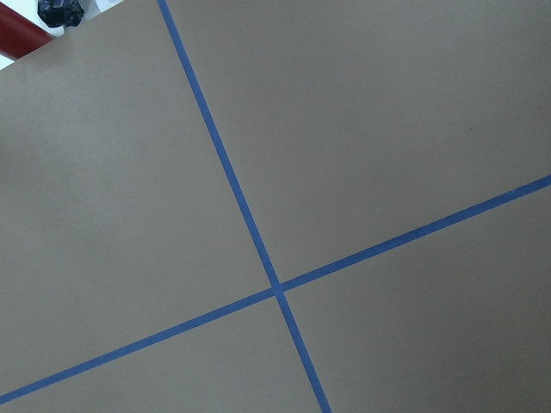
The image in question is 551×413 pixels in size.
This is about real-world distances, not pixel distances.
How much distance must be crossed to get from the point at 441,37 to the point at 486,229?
0.684ft

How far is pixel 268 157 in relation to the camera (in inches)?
17.86

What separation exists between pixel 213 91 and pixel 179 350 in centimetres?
30.4

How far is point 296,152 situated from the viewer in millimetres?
448

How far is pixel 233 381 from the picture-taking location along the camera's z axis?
45.3 cm

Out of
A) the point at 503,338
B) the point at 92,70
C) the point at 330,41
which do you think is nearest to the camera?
the point at 503,338

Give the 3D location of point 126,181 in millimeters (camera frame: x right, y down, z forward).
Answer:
(-180, -32, 483)

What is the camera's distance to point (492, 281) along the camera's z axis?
0.410 meters

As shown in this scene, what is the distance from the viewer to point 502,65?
0.414m

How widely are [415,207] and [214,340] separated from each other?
267 millimetres

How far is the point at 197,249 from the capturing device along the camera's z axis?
465 millimetres

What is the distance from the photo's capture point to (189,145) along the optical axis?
18.51 inches

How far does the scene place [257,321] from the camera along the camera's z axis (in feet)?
1.476

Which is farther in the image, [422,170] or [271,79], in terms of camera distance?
[271,79]

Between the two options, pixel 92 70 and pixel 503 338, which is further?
pixel 92 70

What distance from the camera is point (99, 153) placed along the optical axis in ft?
1.607

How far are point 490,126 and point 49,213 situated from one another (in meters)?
0.520

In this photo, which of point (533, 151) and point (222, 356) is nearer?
point (533, 151)

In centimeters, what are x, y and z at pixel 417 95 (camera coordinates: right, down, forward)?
(15.1, -12.2, 42.8)

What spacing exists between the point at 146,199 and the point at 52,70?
0.685 feet

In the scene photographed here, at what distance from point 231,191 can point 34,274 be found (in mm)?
273

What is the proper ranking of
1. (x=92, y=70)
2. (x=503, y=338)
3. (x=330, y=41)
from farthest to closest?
(x=92, y=70) → (x=330, y=41) → (x=503, y=338)

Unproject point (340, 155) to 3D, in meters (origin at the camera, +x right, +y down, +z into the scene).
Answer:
(0.071, -0.059, 0.440)
